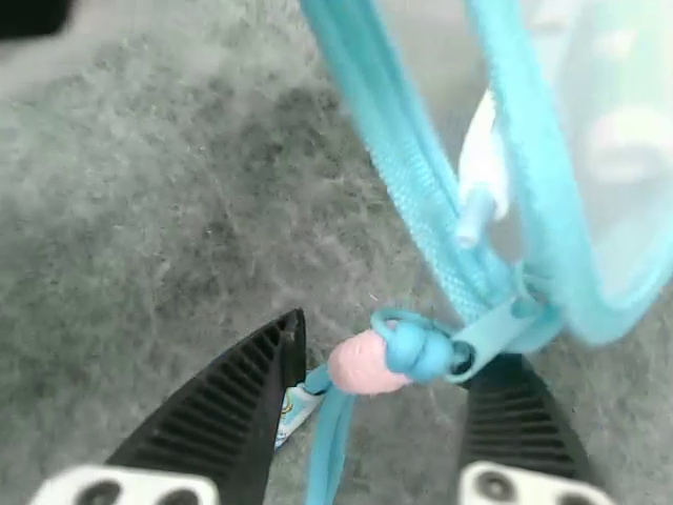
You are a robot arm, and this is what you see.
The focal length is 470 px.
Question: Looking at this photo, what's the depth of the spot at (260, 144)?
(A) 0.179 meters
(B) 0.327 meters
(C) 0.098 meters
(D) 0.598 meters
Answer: (A) 0.179 meters

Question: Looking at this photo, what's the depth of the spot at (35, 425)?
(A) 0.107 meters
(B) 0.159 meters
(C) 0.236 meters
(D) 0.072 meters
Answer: (B) 0.159 meters

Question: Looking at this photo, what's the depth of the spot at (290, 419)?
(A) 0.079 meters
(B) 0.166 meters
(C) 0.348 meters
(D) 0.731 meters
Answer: (B) 0.166 meters

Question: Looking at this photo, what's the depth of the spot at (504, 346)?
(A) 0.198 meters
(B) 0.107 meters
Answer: (B) 0.107 meters

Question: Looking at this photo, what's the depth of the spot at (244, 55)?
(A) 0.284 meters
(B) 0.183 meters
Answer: (B) 0.183 meters

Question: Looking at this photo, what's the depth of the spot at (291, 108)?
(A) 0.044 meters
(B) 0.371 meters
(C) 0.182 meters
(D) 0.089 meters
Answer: (C) 0.182 meters

